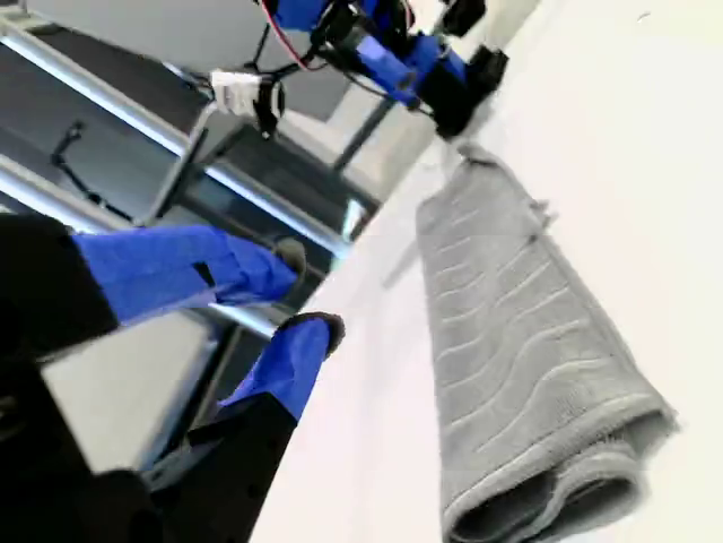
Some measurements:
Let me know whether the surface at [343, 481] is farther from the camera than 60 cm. no
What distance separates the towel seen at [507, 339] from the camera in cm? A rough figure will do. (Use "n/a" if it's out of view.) 23 cm
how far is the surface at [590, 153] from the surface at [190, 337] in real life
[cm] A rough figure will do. 73 cm
